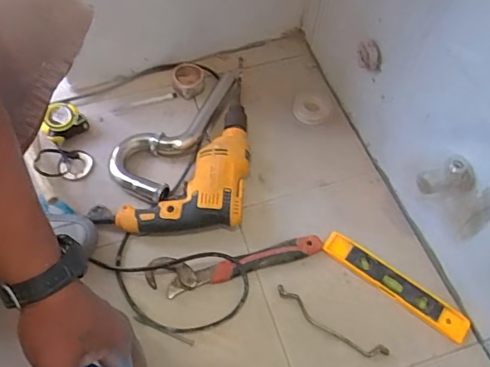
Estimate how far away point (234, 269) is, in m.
0.680
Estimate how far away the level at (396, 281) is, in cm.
68.2
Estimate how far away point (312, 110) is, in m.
0.871
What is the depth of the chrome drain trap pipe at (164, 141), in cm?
82.8
